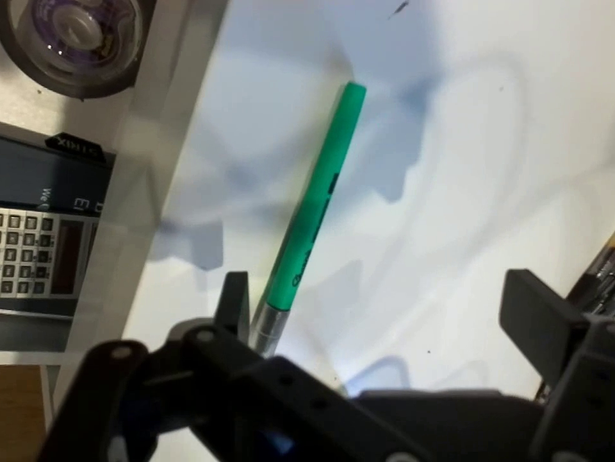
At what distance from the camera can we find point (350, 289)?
0.223 metres

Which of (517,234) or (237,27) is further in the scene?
(517,234)

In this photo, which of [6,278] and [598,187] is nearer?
[598,187]

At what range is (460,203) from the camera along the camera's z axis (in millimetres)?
240

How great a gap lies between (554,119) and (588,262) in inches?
5.18

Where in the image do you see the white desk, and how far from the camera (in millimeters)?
(475,129), 224 millimeters

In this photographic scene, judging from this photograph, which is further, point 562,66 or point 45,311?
point 45,311

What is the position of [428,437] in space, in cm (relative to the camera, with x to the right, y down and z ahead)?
(2.2, 3.7, 8.5)

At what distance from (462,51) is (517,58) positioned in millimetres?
36

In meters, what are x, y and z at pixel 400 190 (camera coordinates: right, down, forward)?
(0.042, -0.018, 0.215)

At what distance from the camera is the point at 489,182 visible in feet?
0.805

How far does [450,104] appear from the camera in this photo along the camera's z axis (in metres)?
0.210

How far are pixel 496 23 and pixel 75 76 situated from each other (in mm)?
248

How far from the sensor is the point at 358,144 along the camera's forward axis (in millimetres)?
193

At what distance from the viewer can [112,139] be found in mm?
374

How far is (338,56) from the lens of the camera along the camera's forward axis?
173 mm

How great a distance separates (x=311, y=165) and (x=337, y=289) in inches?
2.53

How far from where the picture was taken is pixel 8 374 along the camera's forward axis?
0.889 m
